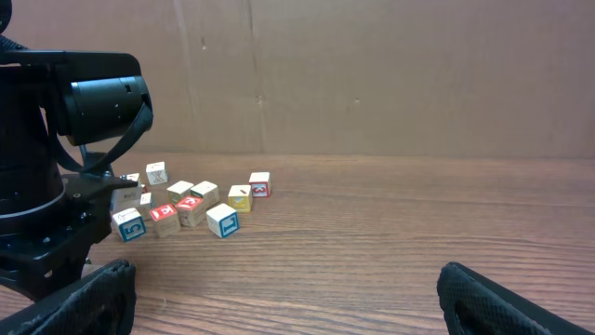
In the camera view, which side of the yellow-faced cube at [178, 191], right or left, faces away from the gripper?
Left.
Which half of the photo should I crop off to remove the yellow-faced cube at [178, 191], left or right?
Left.
Would you be wrong to say the lettered cube at [191, 206] is in neither the centre nor the right of the picture?
No.
